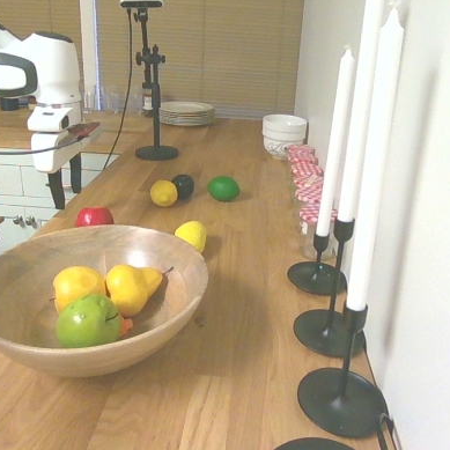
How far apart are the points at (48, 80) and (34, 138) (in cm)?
11.3
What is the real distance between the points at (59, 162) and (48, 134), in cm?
6.5
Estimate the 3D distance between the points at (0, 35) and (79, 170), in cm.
32.3
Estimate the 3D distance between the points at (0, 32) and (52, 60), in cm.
18.8
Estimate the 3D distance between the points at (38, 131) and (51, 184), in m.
0.12
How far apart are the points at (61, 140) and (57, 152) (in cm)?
3.5
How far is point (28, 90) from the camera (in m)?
0.86
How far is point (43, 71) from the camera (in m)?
0.85
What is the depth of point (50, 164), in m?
0.85
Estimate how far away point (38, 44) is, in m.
0.84
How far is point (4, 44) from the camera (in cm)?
94.7
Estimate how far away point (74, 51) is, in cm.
87.7
